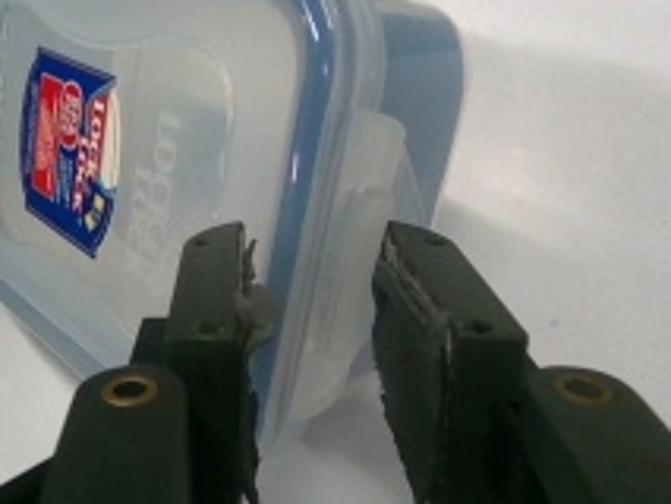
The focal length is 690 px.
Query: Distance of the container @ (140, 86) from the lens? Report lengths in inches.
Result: Roughly 4.8 inches
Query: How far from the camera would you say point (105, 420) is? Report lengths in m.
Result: Roughly 0.062 metres
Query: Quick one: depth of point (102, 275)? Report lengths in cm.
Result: Roughly 14.8 centimetres
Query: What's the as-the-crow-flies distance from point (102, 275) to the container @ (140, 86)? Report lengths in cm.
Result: Roughly 4.7 centimetres
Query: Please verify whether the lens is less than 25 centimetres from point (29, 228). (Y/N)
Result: Y
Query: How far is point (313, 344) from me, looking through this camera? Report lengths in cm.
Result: Roughly 10.4 centimetres
